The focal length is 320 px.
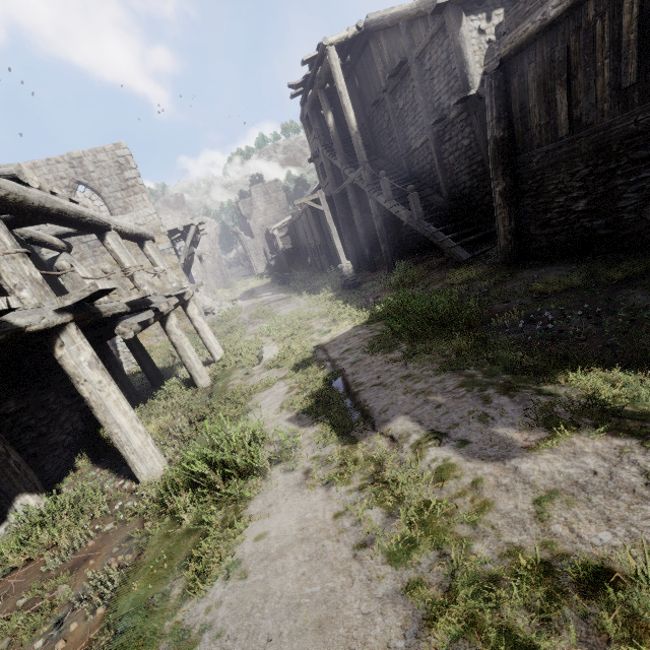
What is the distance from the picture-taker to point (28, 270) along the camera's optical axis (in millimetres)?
4273

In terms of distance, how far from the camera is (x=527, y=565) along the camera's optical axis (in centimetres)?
179

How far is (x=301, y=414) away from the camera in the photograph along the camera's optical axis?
15.4 feet

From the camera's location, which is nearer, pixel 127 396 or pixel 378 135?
pixel 127 396

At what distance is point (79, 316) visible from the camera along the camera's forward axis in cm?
466

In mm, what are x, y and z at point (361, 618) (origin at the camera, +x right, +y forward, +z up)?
(203, 1828, -1648)

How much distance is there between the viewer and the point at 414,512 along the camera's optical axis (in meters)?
2.41

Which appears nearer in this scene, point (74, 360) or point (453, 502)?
point (453, 502)

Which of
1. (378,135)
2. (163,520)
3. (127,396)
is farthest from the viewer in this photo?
(378,135)

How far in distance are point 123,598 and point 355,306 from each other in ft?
30.2

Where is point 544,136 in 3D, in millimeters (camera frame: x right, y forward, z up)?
(4813, 7113, 4123)

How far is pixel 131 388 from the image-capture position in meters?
9.32

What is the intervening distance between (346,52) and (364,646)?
2098 cm

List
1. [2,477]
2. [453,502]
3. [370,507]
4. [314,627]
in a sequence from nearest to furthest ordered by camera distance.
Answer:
1. [314,627]
2. [453,502]
3. [370,507]
4. [2,477]

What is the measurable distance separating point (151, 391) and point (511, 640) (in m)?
11.0

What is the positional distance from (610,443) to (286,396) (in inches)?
166

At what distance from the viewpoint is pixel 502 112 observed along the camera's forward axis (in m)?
7.73

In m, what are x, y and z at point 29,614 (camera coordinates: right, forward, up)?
(-2.85, 3.14, -2.80)

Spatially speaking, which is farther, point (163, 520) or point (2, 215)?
point (2, 215)

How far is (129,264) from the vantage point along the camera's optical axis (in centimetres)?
817

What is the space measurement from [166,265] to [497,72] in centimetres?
1042

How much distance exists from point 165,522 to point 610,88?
9505mm

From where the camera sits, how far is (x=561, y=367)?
3406 mm
